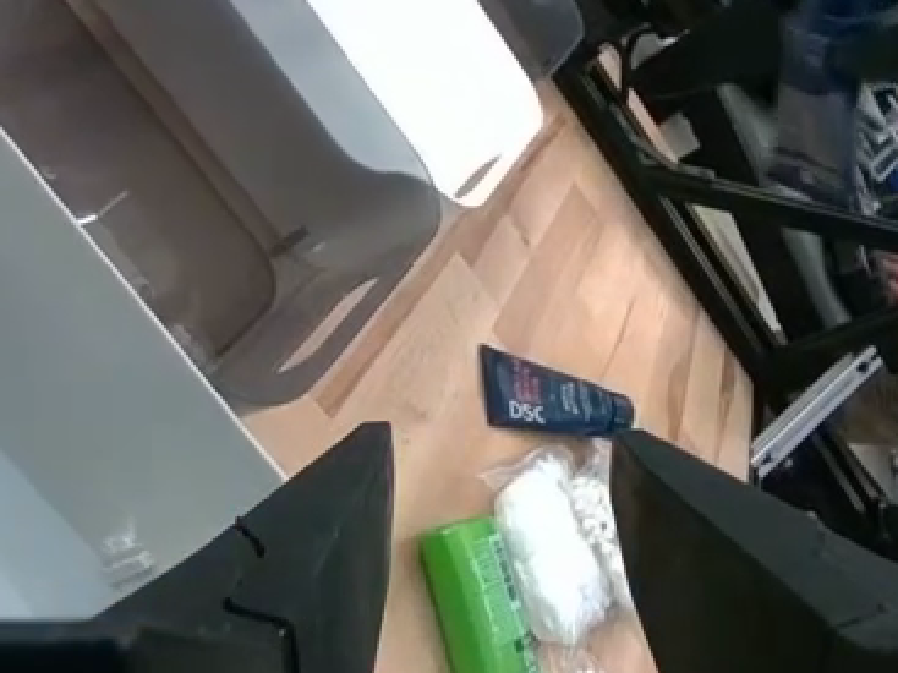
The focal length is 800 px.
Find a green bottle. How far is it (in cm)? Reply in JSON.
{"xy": [478, 605], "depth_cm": 31.0}
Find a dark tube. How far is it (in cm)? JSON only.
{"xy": [554, 397], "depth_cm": 43.5}
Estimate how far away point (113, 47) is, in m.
0.306
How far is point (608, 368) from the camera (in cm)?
52.7
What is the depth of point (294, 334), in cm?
27.2
